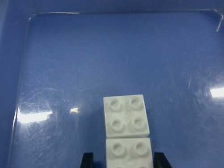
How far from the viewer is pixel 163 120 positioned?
177 millimetres

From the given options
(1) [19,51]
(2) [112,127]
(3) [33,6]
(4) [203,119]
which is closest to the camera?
(2) [112,127]

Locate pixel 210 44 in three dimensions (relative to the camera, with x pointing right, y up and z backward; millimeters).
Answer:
(103, 41, -220)

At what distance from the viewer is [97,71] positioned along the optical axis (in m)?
0.197

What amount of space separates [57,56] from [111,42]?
56 millimetres

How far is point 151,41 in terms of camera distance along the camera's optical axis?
218 millimetres

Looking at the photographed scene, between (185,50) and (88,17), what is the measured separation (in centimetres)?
10.9

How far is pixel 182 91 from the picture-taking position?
0.627 ft

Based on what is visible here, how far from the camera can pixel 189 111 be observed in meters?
0.182

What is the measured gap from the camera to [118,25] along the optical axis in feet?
0.744

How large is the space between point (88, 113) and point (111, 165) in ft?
0.168

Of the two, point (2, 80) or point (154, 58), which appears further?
point (154, 58)

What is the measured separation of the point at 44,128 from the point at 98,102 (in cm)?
5.1

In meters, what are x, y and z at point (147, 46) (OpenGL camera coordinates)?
(0.036, 0.038, -0.214)

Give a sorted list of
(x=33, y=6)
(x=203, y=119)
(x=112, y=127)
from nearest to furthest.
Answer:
(x=112, y=127)
(x=203, y=119)
(x=33, y=6)

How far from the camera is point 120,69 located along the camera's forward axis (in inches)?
7.85

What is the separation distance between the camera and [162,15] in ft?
0.778

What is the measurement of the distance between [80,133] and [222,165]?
0.115m

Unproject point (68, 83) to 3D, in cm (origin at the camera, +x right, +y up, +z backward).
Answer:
(-4.0, 0.0, -19.0)

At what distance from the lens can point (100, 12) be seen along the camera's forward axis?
23.5 centimetres

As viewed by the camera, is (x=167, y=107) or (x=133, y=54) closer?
(x=167, y=107)

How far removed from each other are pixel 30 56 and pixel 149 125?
0.130 m

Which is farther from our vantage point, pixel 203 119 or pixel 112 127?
pixel 203 119
